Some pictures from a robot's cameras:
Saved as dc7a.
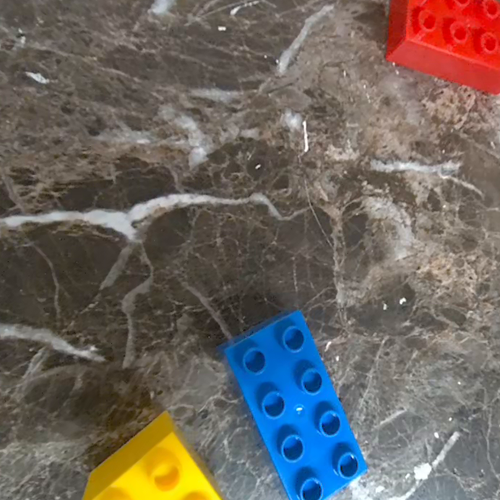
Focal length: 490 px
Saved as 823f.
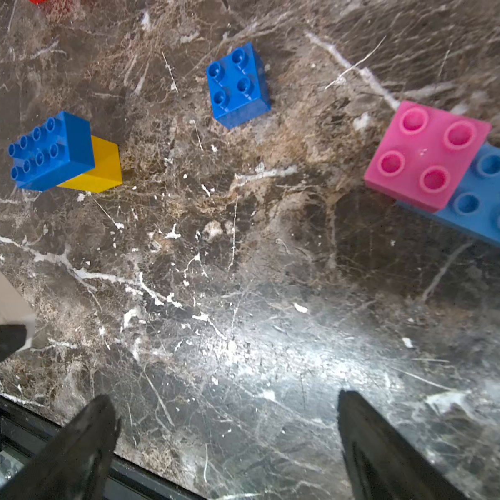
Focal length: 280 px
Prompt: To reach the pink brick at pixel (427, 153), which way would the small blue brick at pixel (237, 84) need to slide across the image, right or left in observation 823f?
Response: Right

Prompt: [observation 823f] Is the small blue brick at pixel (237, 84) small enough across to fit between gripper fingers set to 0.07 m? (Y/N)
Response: Y

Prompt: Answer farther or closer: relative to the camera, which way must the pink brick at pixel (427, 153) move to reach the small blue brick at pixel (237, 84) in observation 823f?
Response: Farther

